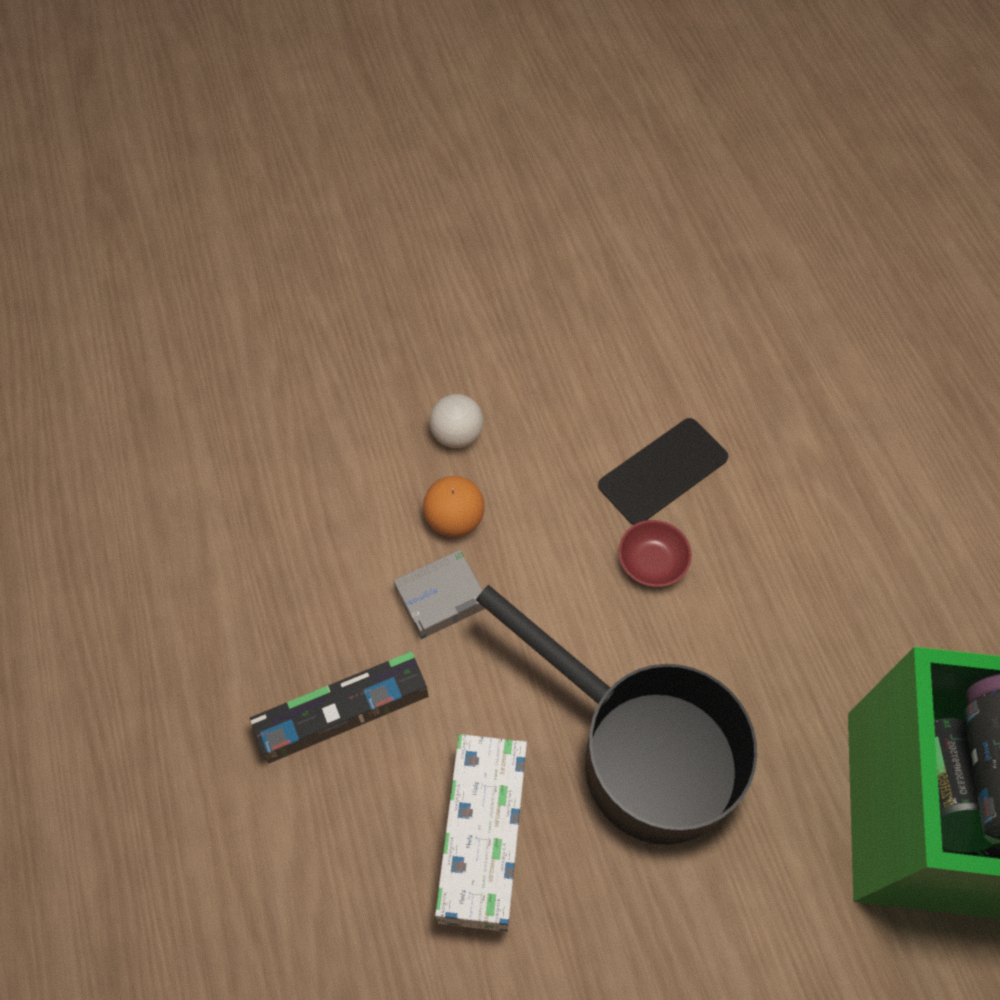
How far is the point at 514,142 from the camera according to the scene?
1.625m

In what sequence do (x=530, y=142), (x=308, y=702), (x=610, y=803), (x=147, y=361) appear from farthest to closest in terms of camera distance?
(x=530, y=142) > (x=147, y=361) > (x=308, y=702) > (x=610, y=803)

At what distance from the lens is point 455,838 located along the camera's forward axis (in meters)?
1.107

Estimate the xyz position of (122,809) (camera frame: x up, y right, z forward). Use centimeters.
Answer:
(-33.1, -40.3, 118.4)

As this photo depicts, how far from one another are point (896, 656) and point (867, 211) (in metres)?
0.663

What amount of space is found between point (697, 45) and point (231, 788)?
1.289 m

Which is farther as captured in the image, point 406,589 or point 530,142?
point 530,142

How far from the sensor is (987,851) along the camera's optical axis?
3.732ft

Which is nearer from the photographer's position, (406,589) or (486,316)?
(406,589)

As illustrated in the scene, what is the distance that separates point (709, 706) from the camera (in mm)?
1210

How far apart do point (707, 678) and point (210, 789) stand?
545mm

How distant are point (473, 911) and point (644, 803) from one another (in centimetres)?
22.4

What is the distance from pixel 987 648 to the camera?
1.271m

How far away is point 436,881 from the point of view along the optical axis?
115.2 cm

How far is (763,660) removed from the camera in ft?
4.144

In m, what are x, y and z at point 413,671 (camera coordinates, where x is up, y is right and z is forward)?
(-0.188, -0.095, 1.216)

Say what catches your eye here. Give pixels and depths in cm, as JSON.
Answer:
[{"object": "phone", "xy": [662, 471], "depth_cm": 136.5}, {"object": "ball", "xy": [456, 421], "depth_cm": 133.5}]

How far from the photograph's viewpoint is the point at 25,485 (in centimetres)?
136.2
